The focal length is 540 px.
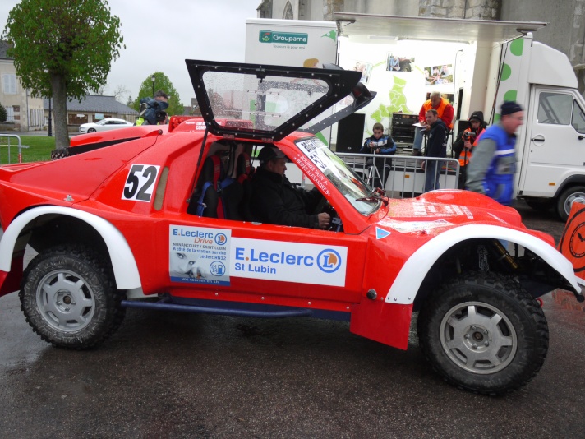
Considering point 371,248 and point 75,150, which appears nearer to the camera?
point 371,248

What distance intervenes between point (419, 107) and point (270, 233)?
10.2m

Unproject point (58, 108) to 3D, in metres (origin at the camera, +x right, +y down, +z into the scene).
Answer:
(-7.15, -3.38, 16.62)

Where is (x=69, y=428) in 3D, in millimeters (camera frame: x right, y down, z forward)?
(-1294, 1213, 3153)

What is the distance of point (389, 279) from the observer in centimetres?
362

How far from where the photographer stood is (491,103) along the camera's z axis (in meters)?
10.8

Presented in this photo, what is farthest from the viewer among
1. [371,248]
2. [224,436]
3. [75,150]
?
[75,150]

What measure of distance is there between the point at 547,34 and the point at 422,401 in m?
16.8

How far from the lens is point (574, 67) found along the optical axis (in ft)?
53.5

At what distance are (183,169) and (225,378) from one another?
1546 mm

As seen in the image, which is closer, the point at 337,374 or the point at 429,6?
the point at 337,374

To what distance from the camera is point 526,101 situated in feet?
33.7

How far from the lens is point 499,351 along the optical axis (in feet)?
11.9

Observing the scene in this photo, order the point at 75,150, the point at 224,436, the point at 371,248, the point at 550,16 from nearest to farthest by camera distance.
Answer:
1. the point at 224,436
2. the point at 371,248
3. the point at 75,150
4. the point at 550,16

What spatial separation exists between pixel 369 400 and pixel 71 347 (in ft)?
7.45

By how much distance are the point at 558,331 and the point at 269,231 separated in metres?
3.01

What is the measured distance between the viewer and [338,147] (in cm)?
1132

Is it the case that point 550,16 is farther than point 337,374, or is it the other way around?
point 550,16

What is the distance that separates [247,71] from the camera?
3599 millimetres

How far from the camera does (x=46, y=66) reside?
49.5ft

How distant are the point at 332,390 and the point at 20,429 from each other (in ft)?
6.31

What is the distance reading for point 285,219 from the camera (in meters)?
4.14

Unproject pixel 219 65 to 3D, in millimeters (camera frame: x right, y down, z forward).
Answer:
(-480, -1018, 3585)
